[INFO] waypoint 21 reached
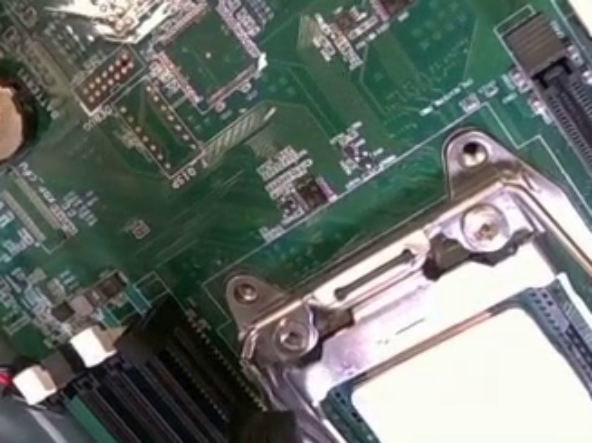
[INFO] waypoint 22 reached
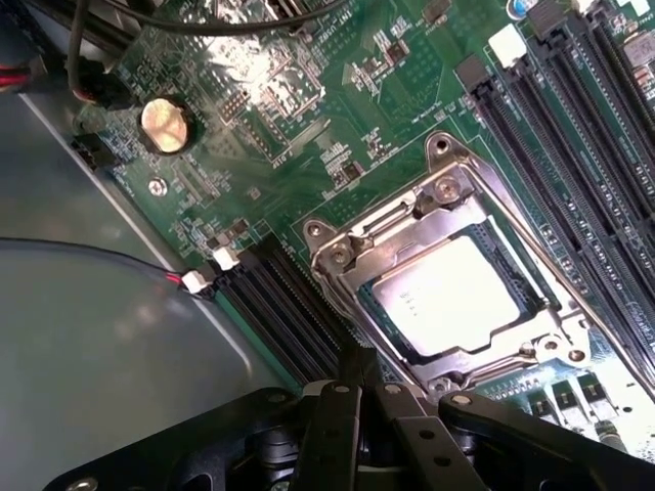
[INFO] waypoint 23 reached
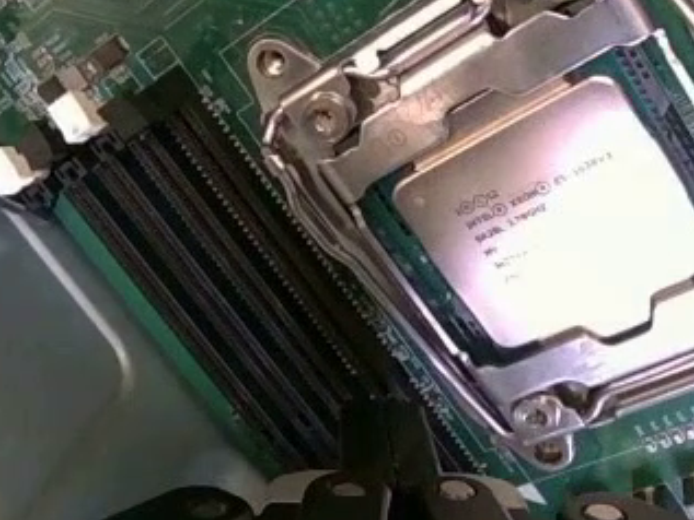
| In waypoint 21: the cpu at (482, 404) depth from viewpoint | 154mm |
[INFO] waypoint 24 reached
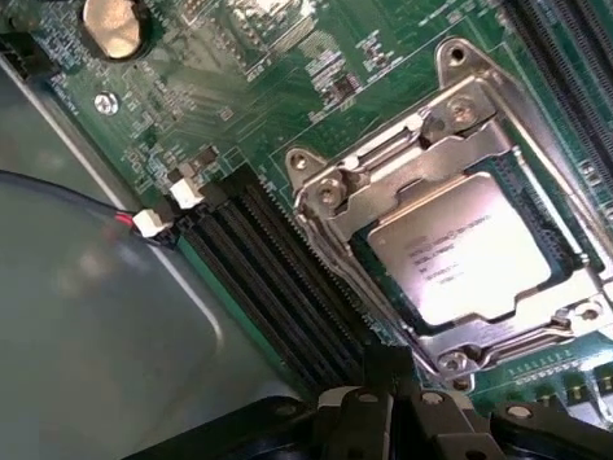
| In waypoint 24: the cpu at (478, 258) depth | 145mm |
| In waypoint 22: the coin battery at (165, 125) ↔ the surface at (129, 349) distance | 85mm |
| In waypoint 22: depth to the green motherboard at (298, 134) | 147mm |
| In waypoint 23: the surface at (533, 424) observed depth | 169mm |
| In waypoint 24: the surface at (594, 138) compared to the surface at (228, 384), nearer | The surface at (594, 138) |
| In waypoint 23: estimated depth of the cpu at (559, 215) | 145mm |
